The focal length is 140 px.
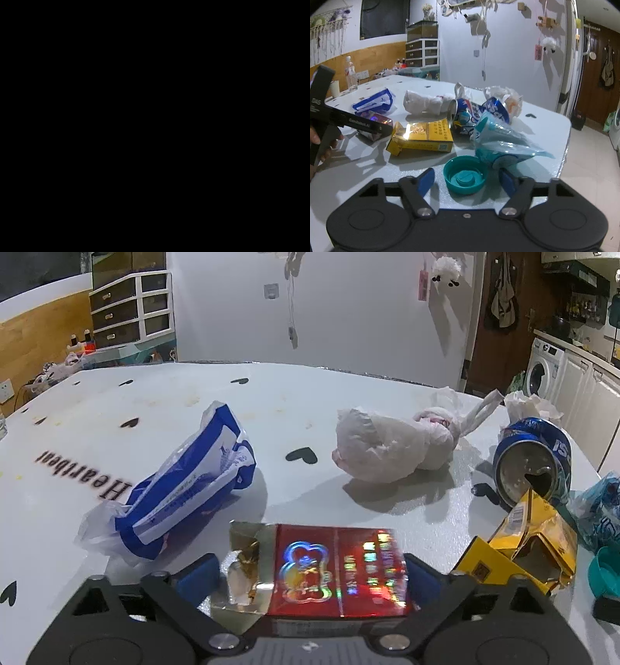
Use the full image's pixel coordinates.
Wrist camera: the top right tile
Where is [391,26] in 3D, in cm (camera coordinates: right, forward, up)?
(-94.1, 120.8, 132.0)

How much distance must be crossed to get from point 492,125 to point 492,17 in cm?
105.8

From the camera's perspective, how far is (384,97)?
12.91 inches

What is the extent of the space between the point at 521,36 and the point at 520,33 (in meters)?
0.023

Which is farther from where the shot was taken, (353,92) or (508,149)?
(353,92)

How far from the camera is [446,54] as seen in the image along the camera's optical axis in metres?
1.220

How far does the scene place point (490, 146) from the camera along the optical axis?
14.7cm

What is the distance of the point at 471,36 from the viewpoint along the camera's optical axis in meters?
0.970

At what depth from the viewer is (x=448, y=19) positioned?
101.9 cm

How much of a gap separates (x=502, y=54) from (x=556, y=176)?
95.8 centimetres

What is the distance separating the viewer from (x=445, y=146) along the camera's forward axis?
201mm

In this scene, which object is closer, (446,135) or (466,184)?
(466,184)

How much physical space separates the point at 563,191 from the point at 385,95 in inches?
15.98

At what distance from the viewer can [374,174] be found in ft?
0.538

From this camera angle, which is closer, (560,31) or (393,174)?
(393,174)

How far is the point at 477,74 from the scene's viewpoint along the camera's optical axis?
3.610 ft

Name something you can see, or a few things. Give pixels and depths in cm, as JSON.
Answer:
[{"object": "teal cap", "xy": [466, 177], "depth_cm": 15.4}]

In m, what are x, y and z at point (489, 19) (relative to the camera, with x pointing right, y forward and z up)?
(0.156, 0.799, 0.840)
